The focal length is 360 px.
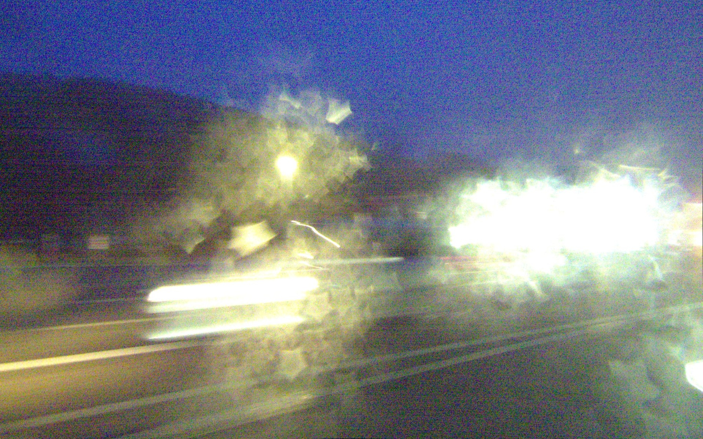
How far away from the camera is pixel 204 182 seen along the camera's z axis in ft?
121

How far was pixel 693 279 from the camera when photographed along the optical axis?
31.3ft

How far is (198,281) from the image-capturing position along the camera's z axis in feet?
25.8

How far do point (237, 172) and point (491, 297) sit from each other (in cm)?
3247

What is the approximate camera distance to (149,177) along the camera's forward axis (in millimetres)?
48001

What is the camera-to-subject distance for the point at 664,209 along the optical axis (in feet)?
164

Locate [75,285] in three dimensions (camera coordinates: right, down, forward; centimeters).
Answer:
(-544, 119, 703)

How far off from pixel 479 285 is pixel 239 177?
31.9 meters

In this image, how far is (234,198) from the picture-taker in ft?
121

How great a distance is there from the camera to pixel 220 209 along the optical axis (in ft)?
130

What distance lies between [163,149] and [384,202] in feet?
91.6

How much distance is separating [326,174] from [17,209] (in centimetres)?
6279

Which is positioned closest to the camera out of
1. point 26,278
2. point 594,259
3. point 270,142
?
point 26,278

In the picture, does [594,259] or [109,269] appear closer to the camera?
[109,269]

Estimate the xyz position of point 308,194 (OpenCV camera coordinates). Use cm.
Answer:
(-642, -380, 5078)

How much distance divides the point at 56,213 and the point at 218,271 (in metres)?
77.1

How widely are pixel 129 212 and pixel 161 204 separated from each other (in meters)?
4.54

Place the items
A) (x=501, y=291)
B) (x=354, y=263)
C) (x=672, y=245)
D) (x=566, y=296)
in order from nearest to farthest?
(x=354, y=263)
(x=501, y=291)
(x=566, y=296)
(x=672, y=245)

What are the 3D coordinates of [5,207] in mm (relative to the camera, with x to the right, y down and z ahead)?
(-63689, -2541, 65842)

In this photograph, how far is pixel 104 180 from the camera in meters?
42.4

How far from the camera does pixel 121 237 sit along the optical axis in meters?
77.5

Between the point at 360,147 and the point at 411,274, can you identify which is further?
the point at 360,147

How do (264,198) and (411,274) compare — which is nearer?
(411,274)
